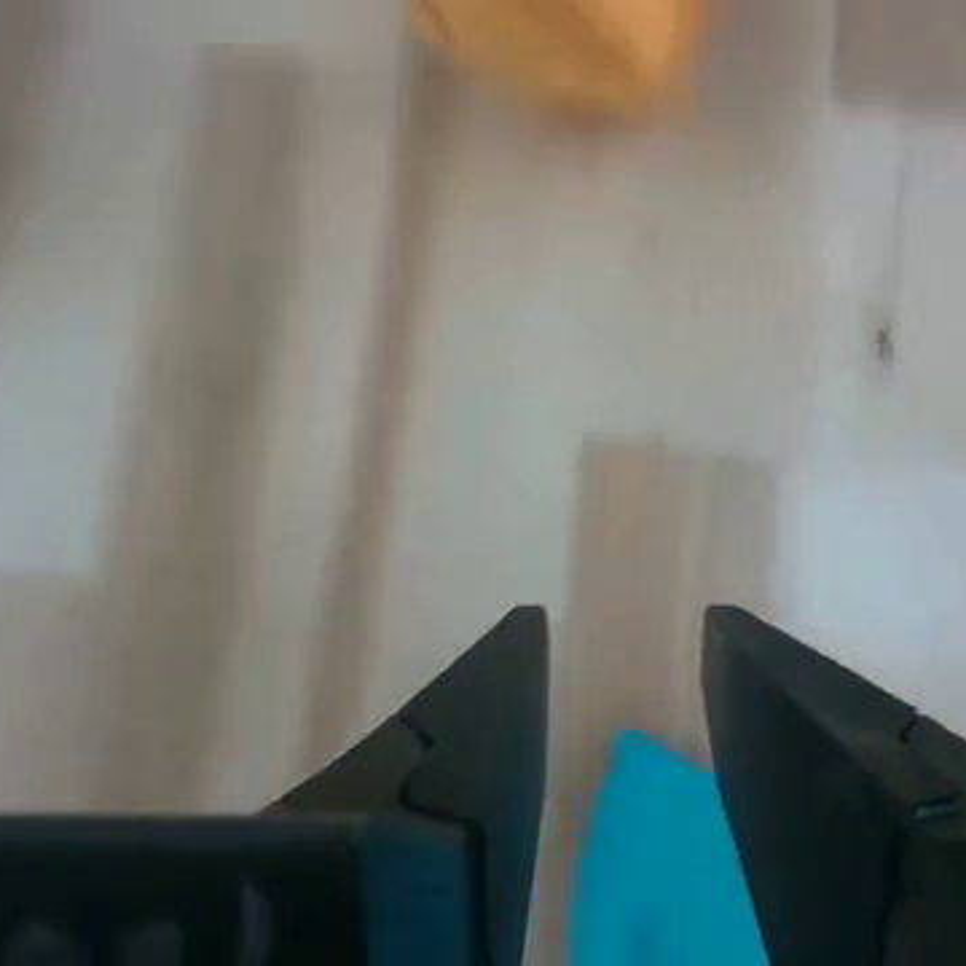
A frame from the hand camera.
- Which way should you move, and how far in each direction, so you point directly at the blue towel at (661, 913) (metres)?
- right by 0.010 meters, then down by 0.061 meters
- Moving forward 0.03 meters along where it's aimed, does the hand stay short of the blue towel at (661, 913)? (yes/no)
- no
